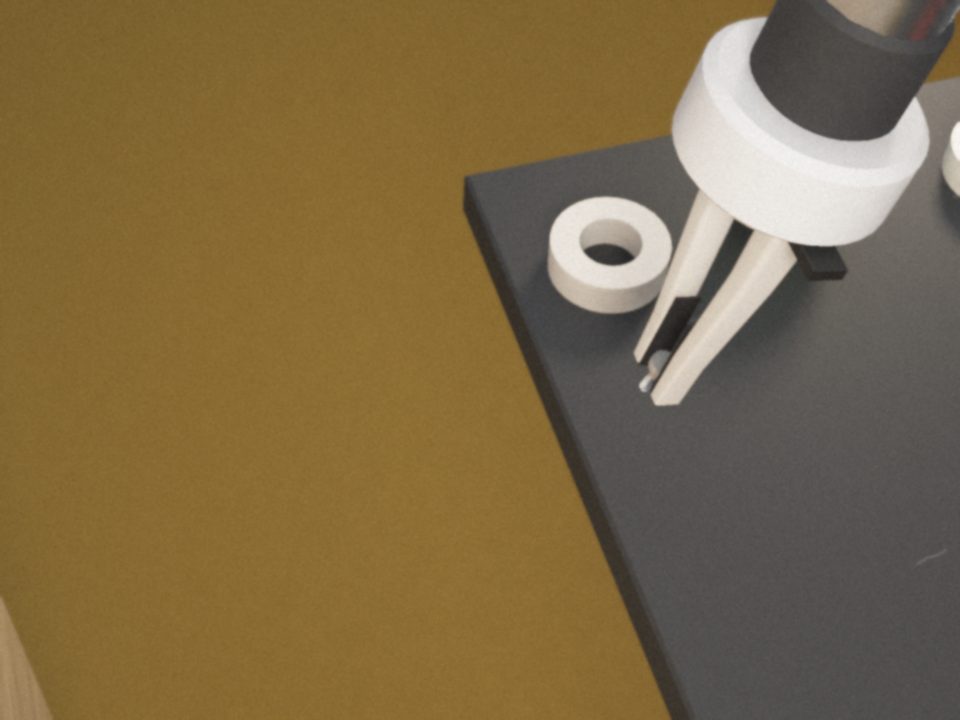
> Estimate the camera's range to pixel 933,438. Answer in cm. Roughly is fine.
75 cm.
> Estimate the camera's range to pixel 566,295. Answer in cm. Roughly is fine.
79 cm.
> Estimate the camera's range to pixel 600,291. Answer in cm. Roughly is fine.
77 cm.
> Estimate the camera's range to pixel 933,31. Answer in cm. Roughly is fine.
50 cm.
